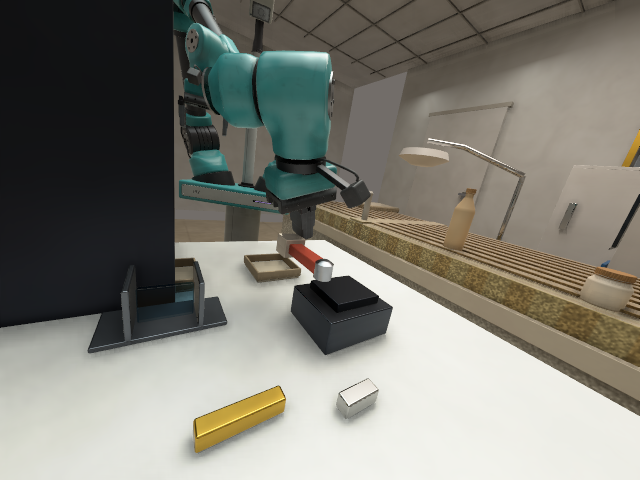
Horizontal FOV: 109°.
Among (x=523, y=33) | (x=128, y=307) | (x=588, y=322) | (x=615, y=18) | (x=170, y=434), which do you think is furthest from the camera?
(x=523, y=33)

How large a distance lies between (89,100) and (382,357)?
16.47 inches

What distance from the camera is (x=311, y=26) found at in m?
3.173

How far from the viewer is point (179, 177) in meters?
3.804

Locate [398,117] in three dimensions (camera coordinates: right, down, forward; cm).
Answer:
(138.4, -215.9, 402.5)

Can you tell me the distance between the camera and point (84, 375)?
20.4 centimetres

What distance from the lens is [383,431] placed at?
0.654ft

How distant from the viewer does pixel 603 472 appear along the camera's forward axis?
0.196 meters

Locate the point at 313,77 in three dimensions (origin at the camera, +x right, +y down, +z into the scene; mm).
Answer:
(-7, -166, 233)

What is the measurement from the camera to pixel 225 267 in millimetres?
455

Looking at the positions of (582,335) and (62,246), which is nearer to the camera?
(62,246)

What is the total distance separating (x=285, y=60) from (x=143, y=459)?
0.352 meters

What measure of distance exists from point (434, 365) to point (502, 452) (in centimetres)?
9.4

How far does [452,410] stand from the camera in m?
0.230

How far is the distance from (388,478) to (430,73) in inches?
183.14

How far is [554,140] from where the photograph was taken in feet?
7.942

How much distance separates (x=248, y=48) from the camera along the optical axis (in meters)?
3.766

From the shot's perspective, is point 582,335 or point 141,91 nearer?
point 141,91

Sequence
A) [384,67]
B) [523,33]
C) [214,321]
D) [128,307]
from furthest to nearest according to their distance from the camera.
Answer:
1. [384,67]
2. [523,33]
3. [214,321]
4. [128,307]

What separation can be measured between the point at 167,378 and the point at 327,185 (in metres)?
0.286

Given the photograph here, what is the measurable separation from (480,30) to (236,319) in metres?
4.088

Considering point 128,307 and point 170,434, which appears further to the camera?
point 128,307

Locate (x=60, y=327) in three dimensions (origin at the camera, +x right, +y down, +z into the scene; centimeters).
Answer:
(-28.4, 9.6, 25.0)
